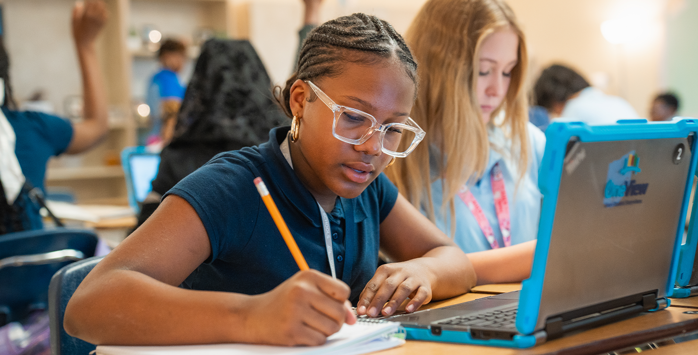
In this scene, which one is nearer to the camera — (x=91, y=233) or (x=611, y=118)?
(x=91, y=233)

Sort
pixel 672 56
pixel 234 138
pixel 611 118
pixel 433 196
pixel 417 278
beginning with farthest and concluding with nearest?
pixel 672 56
pixel 611 118
pixel 234 138
pixel 433 196
pixel 417 278

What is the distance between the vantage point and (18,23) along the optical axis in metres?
5.01

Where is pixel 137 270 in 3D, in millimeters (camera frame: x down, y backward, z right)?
(126, -842, -285)

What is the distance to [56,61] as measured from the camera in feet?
17.0

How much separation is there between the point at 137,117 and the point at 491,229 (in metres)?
4.33

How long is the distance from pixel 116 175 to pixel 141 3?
1521 mm

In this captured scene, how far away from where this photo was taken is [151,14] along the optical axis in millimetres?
5520

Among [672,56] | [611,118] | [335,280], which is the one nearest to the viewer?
[335,280]

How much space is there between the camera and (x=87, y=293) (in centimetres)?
82

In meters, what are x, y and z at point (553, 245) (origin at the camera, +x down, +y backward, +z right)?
(0.08, -0.74, 0.24)

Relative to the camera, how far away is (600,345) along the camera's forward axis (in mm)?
772

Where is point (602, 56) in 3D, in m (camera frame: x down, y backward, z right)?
(-1.43, -7.38, 3.01)

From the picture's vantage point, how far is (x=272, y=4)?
576cm

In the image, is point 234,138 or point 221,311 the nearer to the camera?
point 221,311

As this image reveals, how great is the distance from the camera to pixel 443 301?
3.68 feet

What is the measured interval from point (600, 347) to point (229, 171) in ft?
2.06

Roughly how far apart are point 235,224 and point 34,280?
1454 mm

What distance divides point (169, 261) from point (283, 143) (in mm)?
402

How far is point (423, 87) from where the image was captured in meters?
1.78

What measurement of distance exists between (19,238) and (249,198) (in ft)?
4.22

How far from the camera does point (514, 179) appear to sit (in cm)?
184

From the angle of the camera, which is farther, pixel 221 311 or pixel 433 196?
pixel 433 196
